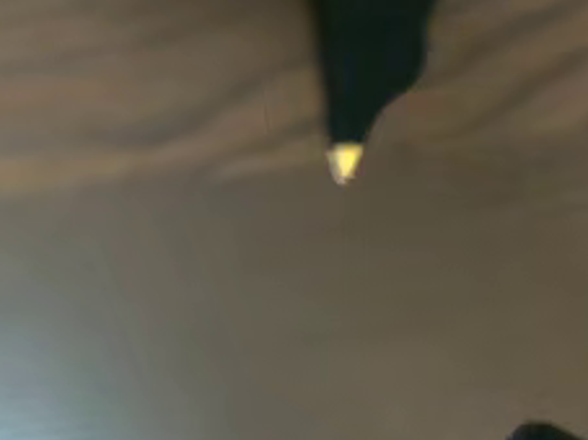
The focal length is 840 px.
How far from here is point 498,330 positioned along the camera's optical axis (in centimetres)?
33.9

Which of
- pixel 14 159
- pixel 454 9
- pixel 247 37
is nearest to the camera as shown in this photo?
pixel 14 159

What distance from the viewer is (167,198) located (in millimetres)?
308

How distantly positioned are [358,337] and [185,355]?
6.4 centimetres

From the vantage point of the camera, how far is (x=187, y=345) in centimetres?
30.9

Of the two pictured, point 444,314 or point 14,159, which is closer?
point 14,159

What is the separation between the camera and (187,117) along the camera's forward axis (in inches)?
12.20

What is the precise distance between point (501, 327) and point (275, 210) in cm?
9.4

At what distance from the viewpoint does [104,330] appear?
302 millimetres

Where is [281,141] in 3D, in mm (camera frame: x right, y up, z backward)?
(-6, 29, -319)

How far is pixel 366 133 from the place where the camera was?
315 mm

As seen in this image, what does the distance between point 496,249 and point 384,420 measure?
7.6 centimetres

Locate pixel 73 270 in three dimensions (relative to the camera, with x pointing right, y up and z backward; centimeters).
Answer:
(-8.0, -1.9, -29.9)

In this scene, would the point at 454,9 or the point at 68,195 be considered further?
the point at 454,9

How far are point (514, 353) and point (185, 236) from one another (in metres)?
0.13

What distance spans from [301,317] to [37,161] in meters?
0.11

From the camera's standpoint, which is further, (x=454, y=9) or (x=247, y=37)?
(x=454, y=9)

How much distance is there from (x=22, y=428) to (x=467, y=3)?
22.9 cm

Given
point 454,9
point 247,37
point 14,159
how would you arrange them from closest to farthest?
point 14,159 < point 247,37 < point 454,9

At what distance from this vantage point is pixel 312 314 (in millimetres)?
321

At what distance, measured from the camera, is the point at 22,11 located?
29.4 centimetres

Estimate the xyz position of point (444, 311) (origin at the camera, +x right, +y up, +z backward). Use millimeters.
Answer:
(53, -34, -334)

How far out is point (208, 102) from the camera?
31.2 centimetres
